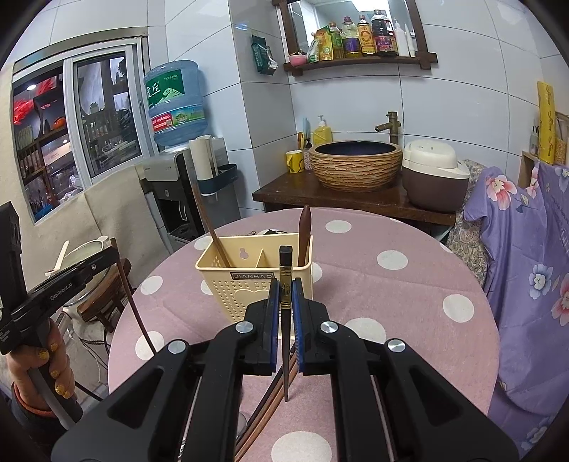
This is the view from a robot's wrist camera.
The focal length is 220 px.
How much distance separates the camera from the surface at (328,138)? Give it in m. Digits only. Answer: 1.034
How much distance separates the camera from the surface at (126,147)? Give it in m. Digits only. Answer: 0.846
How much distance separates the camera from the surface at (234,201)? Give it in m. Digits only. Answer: 1.070
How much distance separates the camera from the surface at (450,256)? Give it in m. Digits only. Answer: 0.390
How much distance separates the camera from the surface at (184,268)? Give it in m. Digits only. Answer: 0.512
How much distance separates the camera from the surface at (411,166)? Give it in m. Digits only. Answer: 0.545
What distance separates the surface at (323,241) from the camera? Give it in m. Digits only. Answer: 0.532
